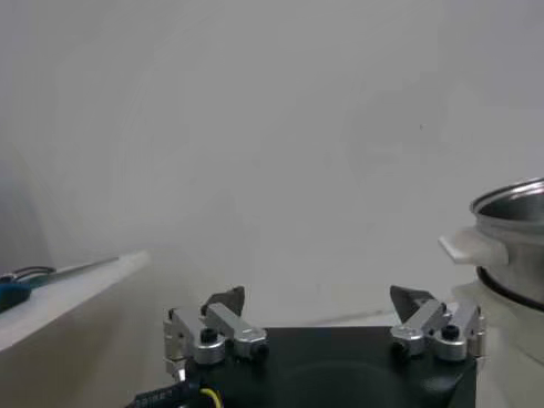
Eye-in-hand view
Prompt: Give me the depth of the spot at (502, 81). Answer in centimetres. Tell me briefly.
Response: Looking through the camera, the spot at (502, 81) is about 57.6 centimetres away.

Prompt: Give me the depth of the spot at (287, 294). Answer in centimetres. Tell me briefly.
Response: Looking through the camera, the spot at (287, 294) is about 69.4 centimetres away.

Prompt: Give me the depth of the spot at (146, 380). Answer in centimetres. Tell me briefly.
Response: Looking through the camera, the spot at (146, 380) is about 76.4 centimetres away.

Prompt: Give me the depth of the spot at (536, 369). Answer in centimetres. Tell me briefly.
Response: Looking through the camera, the spot at (536, 369) is about 30.0 centimetres away.

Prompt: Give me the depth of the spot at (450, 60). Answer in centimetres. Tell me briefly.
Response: Looking through the camera, the spot at (450, 60) is about 58.6 centimetres away.

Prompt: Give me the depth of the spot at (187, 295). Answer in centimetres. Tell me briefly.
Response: Looking through the camera, the spot at (187, 295) is about 72.7 centimetres away.

